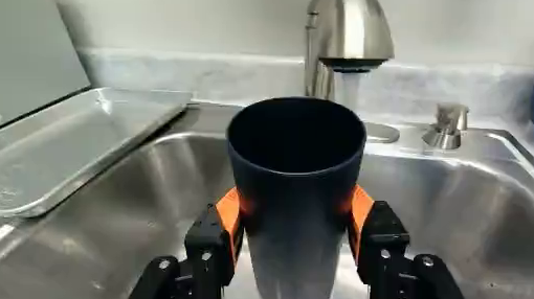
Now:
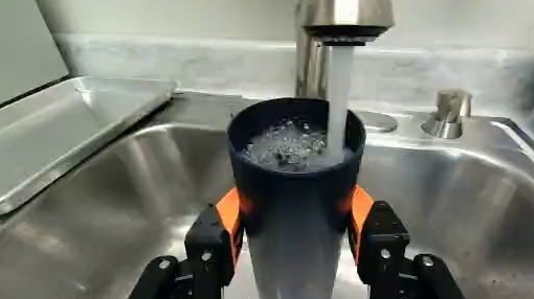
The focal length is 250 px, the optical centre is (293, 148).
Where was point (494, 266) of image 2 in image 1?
[492, 270]
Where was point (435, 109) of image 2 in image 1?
[434, 121]
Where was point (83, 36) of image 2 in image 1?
[104, 50]
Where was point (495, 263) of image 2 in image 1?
[493, 268]
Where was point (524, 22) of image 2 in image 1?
[518, 40]
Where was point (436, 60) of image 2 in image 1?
[435, 75]
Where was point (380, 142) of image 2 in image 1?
[382, 152]
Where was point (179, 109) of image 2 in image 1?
[194, 118]
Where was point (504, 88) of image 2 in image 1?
[500, 102]
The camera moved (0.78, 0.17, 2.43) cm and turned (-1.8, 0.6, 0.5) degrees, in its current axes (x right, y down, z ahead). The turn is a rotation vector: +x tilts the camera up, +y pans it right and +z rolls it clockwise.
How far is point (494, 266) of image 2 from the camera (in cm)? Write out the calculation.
Match in image 1: (492, 270)
Lens distortion: small
Without the rotation = (492, 270) rotated by (1.8, -0.6, -0.5) degrees = (486, 258)
Disparity in x = 486 − 494 = -8 px, too small to triangulate
Estimated depth ≈ 32.2 cm
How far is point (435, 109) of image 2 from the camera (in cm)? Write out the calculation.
Match in image 1: (434, 121)
Lens distortion: small
Without the rotation = (434, 121) rotated by (1.8, -0.6, -0.5) degrees = (431, 112)
Disparity in x = 431 − 435 = -4 px, too small to triangulate
Estimated depth ≈ 42.1 cm
